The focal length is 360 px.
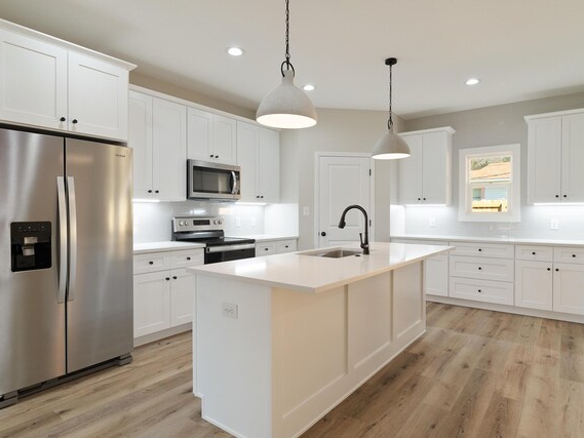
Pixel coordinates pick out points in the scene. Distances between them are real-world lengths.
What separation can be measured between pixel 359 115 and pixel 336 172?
35.8 inches

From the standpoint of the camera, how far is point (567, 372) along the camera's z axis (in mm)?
2747

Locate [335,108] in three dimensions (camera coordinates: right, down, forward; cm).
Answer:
(61, -157, 506)

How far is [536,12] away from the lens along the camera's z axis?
8.64 feet

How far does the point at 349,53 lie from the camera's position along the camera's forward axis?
3335 mm

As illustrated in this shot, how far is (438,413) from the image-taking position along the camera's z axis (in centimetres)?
219

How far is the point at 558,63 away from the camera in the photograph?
3520 millimetres

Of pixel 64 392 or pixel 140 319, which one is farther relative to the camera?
pixel 140 319

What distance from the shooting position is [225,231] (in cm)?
471

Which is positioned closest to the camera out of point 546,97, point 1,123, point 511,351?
point 1,123

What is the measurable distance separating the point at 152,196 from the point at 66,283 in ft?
4.30

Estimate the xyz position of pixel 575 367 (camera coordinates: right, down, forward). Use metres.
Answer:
(2.25, 1.18, 2.84)

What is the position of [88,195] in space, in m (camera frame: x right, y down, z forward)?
(-1.51, -0.18, 2.64)

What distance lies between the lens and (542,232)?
4.60 m

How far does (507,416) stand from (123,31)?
390 cm

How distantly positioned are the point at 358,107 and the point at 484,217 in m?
2.36

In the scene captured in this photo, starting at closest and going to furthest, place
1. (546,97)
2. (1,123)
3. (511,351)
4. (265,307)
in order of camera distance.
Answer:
(265,307) → (1,123) → (511,351) → (546,97)

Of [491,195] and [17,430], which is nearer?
[17,430]

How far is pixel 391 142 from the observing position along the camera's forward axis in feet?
10.3

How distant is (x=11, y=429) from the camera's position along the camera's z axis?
80.2 inches

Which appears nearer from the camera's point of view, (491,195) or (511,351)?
(511,351)

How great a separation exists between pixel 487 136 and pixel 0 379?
572 cm

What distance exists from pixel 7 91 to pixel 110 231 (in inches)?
44.3
